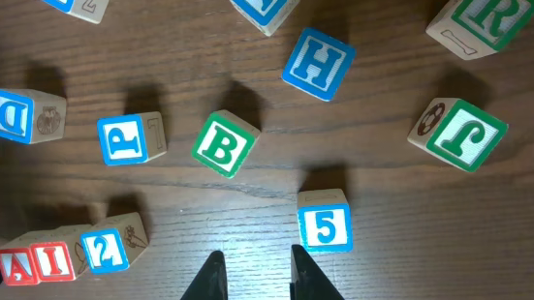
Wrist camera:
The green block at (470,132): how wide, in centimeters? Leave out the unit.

3

